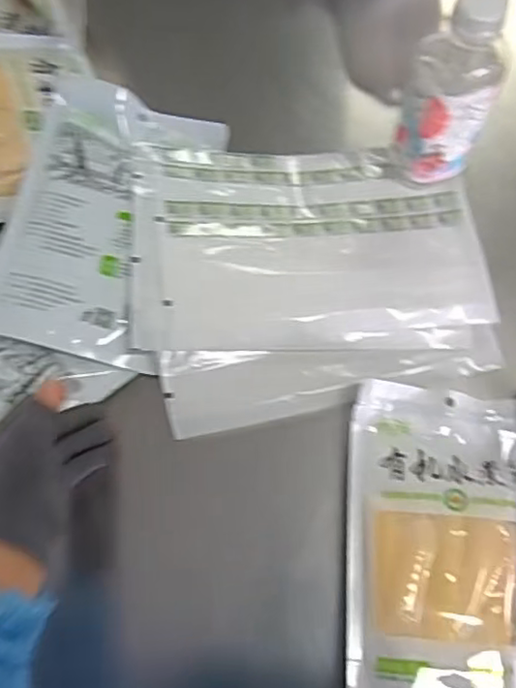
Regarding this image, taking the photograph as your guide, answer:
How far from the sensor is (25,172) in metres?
0.557

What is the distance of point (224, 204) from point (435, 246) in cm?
19.9

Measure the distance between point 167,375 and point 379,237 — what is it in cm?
23.3

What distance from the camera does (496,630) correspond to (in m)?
0.446

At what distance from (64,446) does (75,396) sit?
0.045 meters

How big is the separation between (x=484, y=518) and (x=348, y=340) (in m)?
0.182

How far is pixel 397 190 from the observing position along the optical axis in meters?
0.600

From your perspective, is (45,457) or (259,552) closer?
(45,457)

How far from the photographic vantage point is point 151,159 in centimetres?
57.3

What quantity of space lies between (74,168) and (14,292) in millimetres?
122

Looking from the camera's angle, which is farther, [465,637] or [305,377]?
[305,377]

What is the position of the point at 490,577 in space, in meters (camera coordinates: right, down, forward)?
(0.175, 0.176, 0.453)

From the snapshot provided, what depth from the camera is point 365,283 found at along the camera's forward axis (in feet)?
1.826

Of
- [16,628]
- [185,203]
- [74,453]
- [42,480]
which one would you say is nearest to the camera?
[16,628]

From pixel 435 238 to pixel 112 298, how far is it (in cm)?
29.9

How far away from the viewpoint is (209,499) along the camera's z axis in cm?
55.6

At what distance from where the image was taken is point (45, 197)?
55.0 cm

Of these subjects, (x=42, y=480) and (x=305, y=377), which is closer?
(x=42, y=480)

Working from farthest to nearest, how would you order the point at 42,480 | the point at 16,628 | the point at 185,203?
the point at 185,203 → the point at 42,480 → the point at 16,628

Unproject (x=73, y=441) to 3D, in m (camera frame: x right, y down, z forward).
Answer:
(-0.152, 0.081, 0.513)

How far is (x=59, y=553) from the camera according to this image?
1.794 ft

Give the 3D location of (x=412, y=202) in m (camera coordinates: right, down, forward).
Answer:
(0.149, -0.135, 0.603)

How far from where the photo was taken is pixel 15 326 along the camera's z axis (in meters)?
0.528
